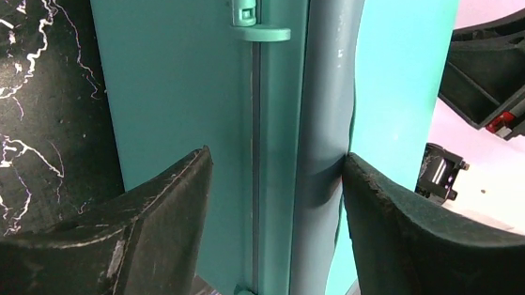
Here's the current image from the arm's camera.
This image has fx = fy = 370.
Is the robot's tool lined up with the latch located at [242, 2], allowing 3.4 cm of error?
no
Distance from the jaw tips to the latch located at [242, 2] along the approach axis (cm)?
1.4
